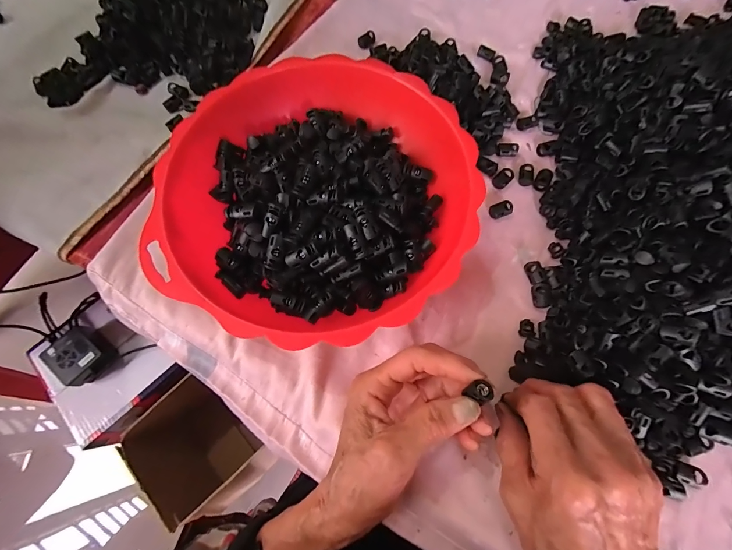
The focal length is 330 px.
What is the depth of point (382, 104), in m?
0.25
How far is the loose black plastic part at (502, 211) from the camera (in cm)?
31.4
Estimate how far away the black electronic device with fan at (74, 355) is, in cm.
57.5
